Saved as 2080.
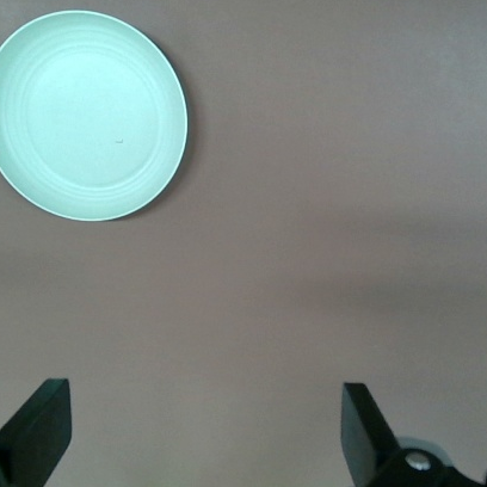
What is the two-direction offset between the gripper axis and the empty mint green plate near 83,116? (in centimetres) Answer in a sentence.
The in-plane displacement between the gripper axis and the empty mint green plate near 83,116 amounts to 16.5 cm left and 13.8 cm up.
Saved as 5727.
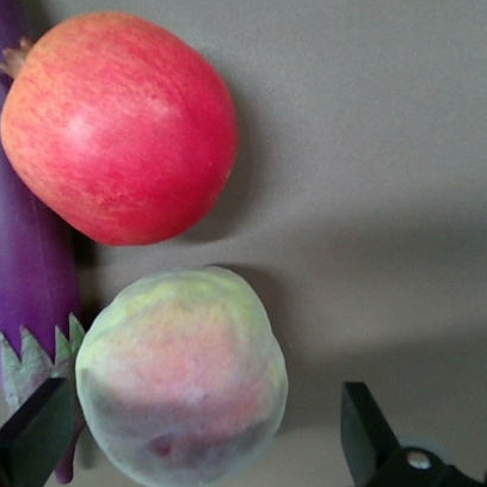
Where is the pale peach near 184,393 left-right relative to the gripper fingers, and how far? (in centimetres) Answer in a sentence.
Seen from the wrist camera, the pale peach near 184,393 is offset from the fingertips by 0.7 cm left.
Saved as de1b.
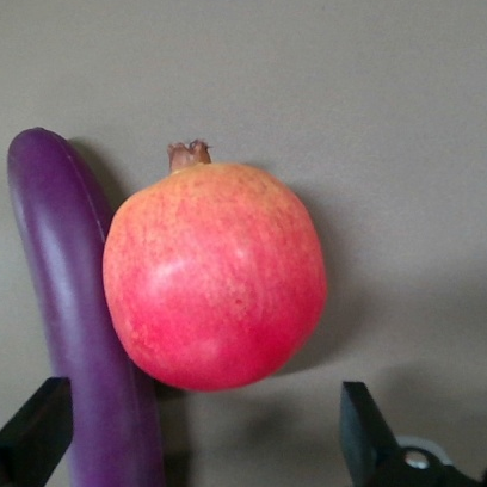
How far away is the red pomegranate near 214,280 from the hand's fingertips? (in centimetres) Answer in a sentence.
The red pomegranate near 214,280 is located 5.3 cm from the end effector's fingertips.
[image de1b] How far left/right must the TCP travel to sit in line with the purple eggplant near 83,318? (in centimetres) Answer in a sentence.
The lateral shift required before the jaws line up with the purple eggplant near 83,318 is 5.0 cm left.
